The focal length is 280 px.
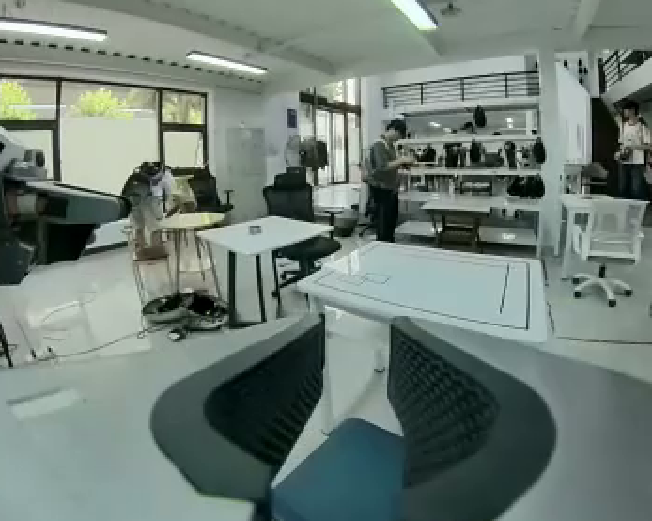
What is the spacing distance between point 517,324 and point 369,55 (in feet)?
14.113

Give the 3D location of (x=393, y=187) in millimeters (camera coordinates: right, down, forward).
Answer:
(758, -808, 3050)

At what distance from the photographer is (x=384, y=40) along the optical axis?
9.479 ft

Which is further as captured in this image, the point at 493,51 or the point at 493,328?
the point at 493,51

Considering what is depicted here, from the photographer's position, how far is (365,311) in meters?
0.880

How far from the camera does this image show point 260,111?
201.02 inches

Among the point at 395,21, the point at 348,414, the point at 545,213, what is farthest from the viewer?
the point at 545,213

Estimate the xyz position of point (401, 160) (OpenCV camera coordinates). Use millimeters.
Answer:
(814, -1064, 2869)

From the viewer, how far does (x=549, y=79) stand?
2.296 metres

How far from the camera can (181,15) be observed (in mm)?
1998

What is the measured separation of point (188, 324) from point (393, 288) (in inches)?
69.03

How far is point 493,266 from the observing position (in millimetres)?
1019

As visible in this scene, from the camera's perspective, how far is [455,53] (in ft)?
9.419

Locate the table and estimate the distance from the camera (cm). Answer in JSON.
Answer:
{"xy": [440, 290], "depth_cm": 90.8}

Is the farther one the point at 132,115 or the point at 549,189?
the point at 132,115

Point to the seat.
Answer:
[337,497]

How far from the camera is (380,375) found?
1.633m

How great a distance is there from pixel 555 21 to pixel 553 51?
38.6 centimetres

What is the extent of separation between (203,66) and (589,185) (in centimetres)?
685.7
